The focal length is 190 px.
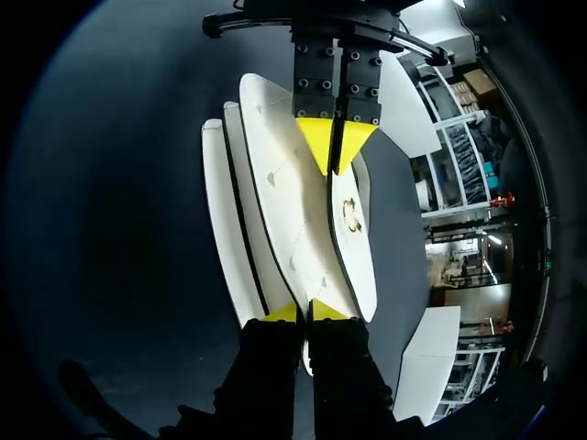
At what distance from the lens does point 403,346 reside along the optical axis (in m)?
0.380

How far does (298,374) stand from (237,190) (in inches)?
7.27

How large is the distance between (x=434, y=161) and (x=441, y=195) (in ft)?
1.746

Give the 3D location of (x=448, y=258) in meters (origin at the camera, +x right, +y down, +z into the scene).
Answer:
(2.996, 0.657, 3.169)

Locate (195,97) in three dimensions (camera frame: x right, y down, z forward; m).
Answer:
(-0.095, -0.114, 0.122)

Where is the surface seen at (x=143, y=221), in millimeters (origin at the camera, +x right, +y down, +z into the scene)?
(-102, -4, 93)

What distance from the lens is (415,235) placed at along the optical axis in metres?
0.512

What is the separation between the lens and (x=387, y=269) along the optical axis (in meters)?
0.327

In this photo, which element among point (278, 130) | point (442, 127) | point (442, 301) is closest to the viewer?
point (278, 130)

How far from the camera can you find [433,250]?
3.264 m

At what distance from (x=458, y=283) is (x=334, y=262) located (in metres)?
4.408

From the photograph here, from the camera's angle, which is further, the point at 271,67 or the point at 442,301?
the point at 442,301

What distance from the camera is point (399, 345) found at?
358 millimetres

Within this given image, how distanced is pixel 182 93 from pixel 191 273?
15.1 centimetres

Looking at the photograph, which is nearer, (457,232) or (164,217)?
(164,217)

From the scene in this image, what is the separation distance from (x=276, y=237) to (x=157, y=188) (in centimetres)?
9.0

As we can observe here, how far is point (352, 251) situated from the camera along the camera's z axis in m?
0.146

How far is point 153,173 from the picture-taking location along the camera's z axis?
0.100 m

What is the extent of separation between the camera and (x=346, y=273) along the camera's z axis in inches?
5.24

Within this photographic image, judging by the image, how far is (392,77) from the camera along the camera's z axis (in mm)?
351

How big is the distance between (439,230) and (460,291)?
1.876 metres

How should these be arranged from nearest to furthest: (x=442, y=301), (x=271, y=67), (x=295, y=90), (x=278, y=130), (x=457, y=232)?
(x=295, y=90)
(x=278, y=130)
(x=271, y=67)
(x=457, y=232)
(x=442, y=301)

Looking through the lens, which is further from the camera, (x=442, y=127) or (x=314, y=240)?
(x=442, y=127)
